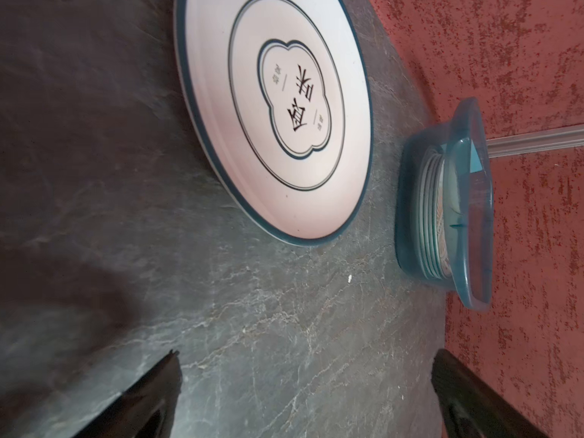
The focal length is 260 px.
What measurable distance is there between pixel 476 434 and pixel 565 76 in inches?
21.72

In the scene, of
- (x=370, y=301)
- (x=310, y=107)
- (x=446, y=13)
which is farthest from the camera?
(x=446, y=13)

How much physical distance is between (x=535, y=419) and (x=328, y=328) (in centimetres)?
61.9

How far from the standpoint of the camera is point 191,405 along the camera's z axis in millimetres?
128

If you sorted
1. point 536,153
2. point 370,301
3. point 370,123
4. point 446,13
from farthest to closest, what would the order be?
1. point 536,153
2. point 446,13
3. point 370,301
4. point 370,123

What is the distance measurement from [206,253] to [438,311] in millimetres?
541

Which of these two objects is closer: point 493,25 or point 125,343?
point 125,343

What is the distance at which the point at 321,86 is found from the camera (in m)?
0.201

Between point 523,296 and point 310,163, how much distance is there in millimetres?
635

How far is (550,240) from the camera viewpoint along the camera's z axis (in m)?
0.519

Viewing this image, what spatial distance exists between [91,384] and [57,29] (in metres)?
0.120

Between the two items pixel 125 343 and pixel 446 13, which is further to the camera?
pixel 446 13

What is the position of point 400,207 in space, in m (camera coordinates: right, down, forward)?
(0.146, -0.014, 0.334)

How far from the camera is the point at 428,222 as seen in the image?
0.966 ft

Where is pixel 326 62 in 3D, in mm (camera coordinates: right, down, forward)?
(28, -117, 204)

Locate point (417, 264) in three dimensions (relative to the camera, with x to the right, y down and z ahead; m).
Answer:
(0.170, 0.057, 0.337)

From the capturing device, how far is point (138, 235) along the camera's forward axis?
4.43 inches

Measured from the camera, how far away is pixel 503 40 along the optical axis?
0.333 m

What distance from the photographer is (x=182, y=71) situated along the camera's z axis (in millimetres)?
107

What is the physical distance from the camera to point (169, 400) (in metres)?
0.089

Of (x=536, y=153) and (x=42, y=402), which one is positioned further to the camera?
(x=536, y=153)

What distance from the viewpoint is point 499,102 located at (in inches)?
18.07

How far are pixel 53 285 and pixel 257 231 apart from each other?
9.2 centimetres
